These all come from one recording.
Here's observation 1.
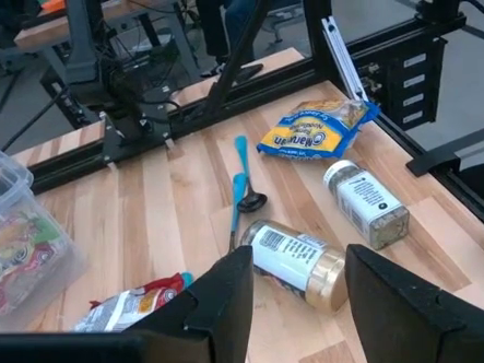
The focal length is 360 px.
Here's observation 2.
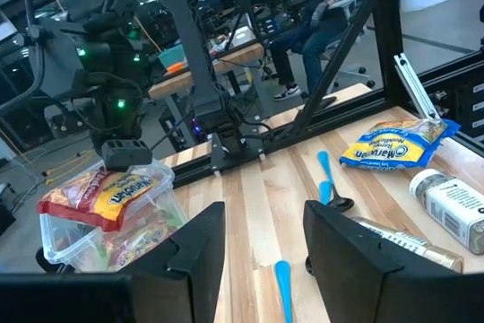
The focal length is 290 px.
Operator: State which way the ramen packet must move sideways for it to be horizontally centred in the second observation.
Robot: Left
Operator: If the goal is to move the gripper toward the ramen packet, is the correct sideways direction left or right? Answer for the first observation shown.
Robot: Right
